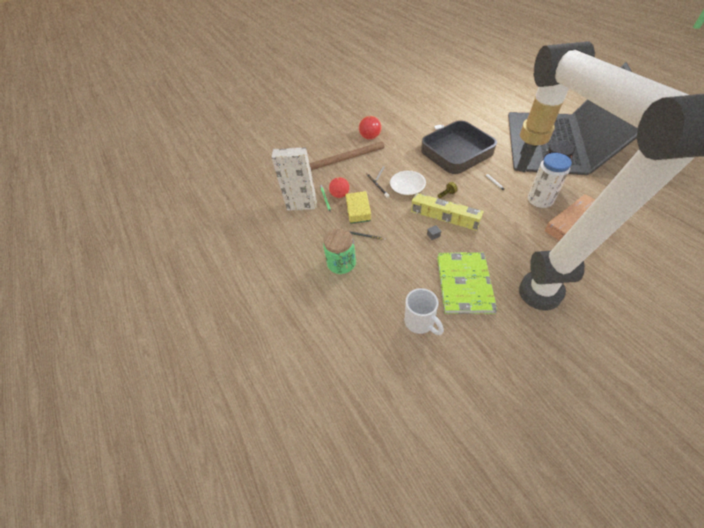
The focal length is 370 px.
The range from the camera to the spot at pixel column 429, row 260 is 100.6 centimetres.
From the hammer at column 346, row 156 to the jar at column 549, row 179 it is 63.7 centimetres.
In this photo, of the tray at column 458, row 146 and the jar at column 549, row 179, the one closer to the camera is the jar.
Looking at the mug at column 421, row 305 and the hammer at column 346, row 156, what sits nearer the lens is the mug.
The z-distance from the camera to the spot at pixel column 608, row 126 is 114.6 centimetres.
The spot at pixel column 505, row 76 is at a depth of 155.9 centimetres.
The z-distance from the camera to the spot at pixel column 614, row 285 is 91.7 centimetres.
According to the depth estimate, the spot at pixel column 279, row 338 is 89.7 centimetres from the camera.
